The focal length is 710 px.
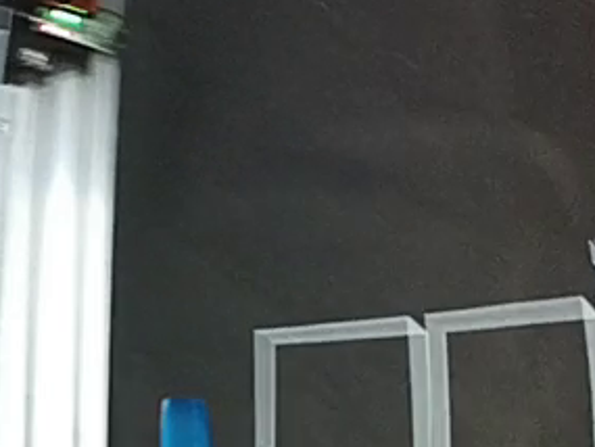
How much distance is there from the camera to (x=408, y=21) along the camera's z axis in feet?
1.153

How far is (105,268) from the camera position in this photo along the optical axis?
35.1cm

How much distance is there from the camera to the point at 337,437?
0.977 ft

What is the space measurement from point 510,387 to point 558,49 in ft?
0.529

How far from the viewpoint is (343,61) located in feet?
1.162

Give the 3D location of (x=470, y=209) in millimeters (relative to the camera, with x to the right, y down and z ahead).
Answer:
(78, -6, 315)

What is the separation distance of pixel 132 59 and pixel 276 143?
0.103m

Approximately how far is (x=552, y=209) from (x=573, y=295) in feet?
0.128

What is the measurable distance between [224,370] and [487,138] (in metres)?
0.161

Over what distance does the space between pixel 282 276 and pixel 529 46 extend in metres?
0.164

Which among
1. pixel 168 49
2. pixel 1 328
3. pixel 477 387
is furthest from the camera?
pixel 168 49

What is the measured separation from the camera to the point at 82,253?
1.174ft

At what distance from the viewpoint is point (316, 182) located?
13.28 inches

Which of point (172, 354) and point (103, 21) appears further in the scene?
point (103, 21)

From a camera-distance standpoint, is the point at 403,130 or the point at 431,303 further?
the point at 403,130

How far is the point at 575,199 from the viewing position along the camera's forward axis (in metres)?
0.304

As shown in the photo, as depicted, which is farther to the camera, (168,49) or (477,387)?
(168,49)

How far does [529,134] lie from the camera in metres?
0.318

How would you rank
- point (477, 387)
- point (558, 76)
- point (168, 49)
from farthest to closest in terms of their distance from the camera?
point (168, 49)
point (558, 76)
point (477, 387)

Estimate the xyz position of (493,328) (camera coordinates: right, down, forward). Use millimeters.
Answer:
(85, 44, 297)

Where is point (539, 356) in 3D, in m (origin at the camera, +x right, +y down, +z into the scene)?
(0.104, 0.055, 0.288)

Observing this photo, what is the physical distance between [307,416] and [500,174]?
5.42 inches

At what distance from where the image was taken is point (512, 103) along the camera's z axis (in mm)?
325
